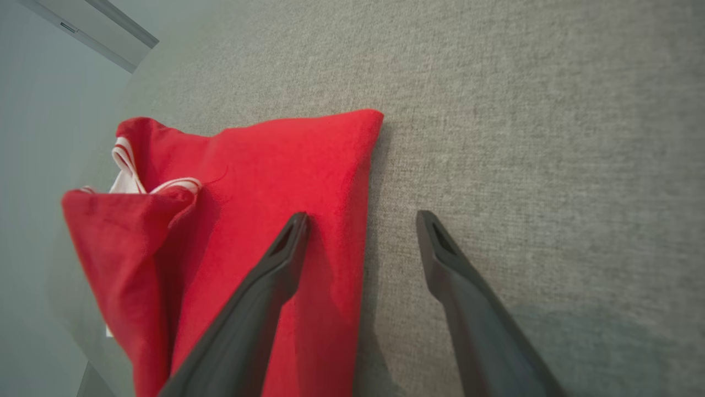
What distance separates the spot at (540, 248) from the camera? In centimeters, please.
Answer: 9cm from the camera.
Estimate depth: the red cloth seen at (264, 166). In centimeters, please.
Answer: It's about 15cm away.
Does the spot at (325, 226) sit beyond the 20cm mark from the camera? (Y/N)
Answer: N
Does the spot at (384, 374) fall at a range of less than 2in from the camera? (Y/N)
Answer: N
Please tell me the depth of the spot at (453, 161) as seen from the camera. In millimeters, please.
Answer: The depth is 108mm.
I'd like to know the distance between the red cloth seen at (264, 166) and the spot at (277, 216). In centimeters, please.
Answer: 3cm or so.
